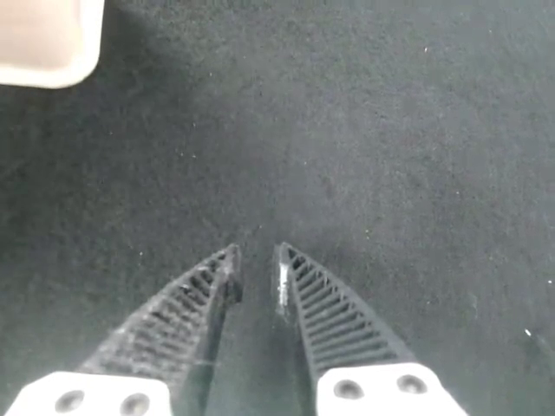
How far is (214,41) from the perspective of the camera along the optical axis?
18.5cm

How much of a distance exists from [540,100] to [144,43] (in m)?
0.211

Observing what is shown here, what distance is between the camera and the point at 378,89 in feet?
0.649

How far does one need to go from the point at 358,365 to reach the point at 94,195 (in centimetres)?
12.0

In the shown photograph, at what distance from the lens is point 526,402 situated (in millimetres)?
173

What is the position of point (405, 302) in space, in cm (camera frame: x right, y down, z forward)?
(5.8, 4.4, 17.3)

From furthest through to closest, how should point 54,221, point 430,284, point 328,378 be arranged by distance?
point 430,284
point 54,221
point 328,378

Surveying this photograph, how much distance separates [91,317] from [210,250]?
0.162 ft

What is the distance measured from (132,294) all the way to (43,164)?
6.2 centimetres

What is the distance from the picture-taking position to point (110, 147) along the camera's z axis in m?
0.162

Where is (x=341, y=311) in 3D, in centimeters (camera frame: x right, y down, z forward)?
(1.8, 2.8, 10.2)

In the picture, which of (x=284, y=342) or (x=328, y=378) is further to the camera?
(x=284, y=342)

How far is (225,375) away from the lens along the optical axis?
5.90 inches

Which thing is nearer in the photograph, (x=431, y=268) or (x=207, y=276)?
(x=207, y=276)

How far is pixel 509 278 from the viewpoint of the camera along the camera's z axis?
187mm

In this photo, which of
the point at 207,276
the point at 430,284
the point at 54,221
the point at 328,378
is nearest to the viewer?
the point at 328,378

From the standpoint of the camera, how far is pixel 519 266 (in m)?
0.189

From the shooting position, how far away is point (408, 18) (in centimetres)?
21.4

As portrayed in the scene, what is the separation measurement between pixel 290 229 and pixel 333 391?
0.319 feet

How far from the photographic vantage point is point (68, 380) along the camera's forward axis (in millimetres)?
76

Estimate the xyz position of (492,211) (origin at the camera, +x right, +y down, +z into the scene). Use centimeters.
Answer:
(10.7, 0.5, 19.4)

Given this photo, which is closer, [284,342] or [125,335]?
[125,335]

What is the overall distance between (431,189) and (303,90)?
77 millimetres
